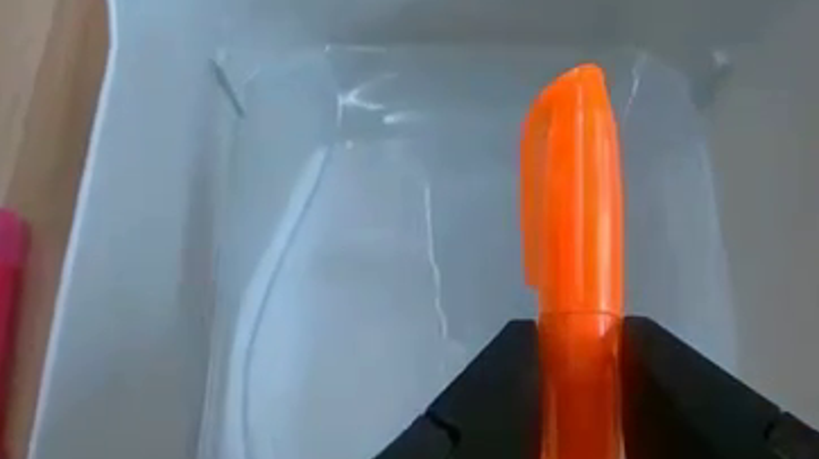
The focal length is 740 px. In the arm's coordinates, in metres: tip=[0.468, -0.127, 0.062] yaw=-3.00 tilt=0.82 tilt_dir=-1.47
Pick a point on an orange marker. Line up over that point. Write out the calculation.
Orange marker: at (569, 202)
Where the gripper would land: (589, 348)
Error right in the image: about -0.005 m
Error up in the image: about 0.015 m
Image right, in the arm's axes = (cos(yaw), sin(yaw)) = (cos(-3.00), sin(-3.00)) = (-0.990, -0.141)
Image up, in the arm's axes = (-sin(yaw), cos(yaw)) = (0.141, -0.990)
Move = error right * image right + error up * image up = -0.005 * (-0.990, -0.141) + 0.015 * (0.141, -0.990) = (0.007, -0.014) m
Target = tip + move = (0.468, -0.127) + (0.007, -0.014) = (0.475, -0.141) m
Length of the move = sqrt(0.007^2 + (-0.014)^2) = 0.016 m
Lined up to begin with (within 0.02 m)? 0.016 < 0.02, so yes
